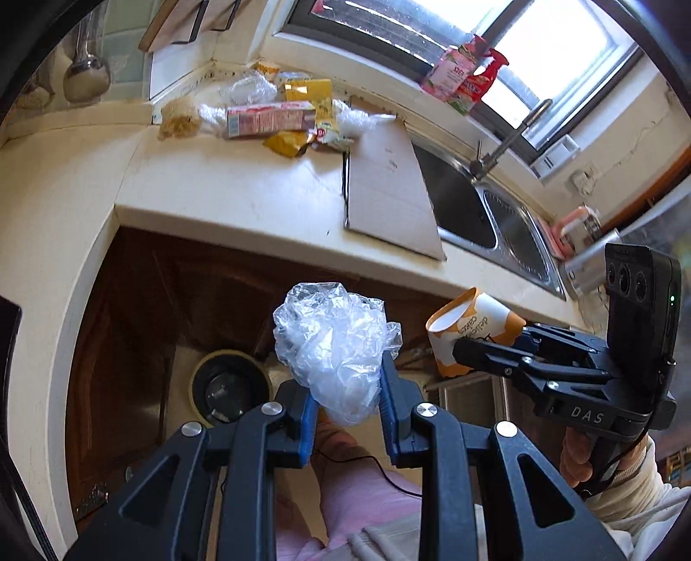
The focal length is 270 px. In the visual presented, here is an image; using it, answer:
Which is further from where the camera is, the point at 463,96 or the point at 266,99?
the point at 463,96

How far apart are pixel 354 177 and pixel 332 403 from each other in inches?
14.71

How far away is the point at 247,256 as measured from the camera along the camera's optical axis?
0.340 m

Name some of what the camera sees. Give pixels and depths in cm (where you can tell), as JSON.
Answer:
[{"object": "counter", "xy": [242, 194], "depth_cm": 29.9}, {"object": "cardboard sheet", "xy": [388, 190], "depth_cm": 41.4}, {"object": "crumpled clear plastic bag", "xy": [334, 347]}]

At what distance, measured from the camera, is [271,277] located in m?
0.384

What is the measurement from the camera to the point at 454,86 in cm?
56.4

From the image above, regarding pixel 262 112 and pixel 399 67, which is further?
pixel 399 67

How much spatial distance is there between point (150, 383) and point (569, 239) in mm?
1447

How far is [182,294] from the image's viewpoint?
0.448 m

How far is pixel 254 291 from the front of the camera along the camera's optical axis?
1.385ft

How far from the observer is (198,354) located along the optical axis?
83.4 cm

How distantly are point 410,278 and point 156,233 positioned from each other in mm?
356

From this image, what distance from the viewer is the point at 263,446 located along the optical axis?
0.210ft

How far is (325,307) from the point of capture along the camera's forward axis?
10.2 centimetres

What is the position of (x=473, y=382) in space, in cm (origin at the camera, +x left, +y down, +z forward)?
(-53.3, 36.8, 95.5)

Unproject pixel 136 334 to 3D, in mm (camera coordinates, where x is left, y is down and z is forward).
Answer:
(415, 83, 410)

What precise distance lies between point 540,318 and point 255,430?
2.216 ft

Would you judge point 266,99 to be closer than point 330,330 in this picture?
No
